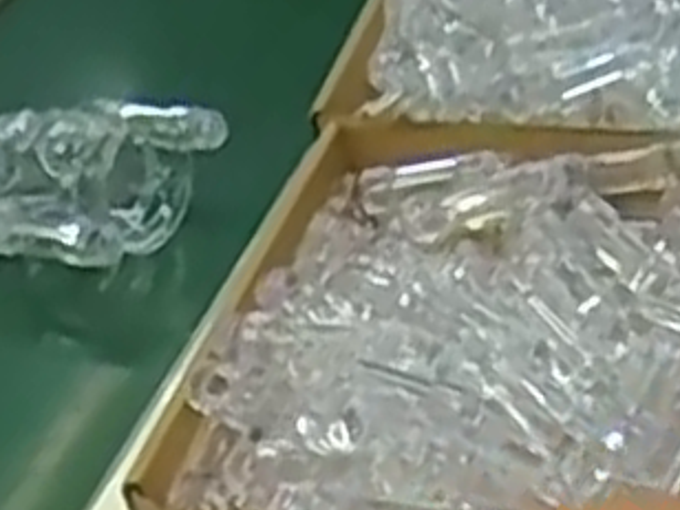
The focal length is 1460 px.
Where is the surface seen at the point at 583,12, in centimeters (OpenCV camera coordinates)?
(13.4, -13.4, 79.7)

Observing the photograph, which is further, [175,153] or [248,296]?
[175,153]

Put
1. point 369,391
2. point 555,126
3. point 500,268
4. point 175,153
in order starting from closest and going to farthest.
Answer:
point 369,391 → point 500,268 → point 555,126 → point 175,153

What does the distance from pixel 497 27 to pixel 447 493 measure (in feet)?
1.111

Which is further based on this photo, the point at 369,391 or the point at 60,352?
the point at 60,352

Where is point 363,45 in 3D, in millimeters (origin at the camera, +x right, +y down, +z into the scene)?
(13, -121, 844)

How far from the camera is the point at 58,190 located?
2.641ft

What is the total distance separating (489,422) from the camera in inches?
21.64

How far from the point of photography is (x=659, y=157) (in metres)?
0.720

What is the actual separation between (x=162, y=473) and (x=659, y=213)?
28.1cm

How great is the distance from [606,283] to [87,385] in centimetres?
35.4

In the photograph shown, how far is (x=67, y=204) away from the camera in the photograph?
31.55 inches

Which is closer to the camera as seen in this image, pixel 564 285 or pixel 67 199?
pixel 564 285

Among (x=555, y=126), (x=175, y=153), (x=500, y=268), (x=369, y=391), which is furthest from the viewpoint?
(x=175, y=153)

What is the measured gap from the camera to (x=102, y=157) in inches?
31.85

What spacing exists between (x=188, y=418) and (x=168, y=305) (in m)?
0.231

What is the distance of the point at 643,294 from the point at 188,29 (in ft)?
2.627

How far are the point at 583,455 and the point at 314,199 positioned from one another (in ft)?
0.797

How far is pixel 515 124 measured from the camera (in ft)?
2.490

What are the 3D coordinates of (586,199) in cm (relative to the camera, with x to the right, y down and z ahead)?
(12.0, -2.7, 71.0)

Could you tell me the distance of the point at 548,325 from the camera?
0.606 m

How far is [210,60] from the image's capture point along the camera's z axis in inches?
54.25

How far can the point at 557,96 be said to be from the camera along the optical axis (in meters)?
0.780
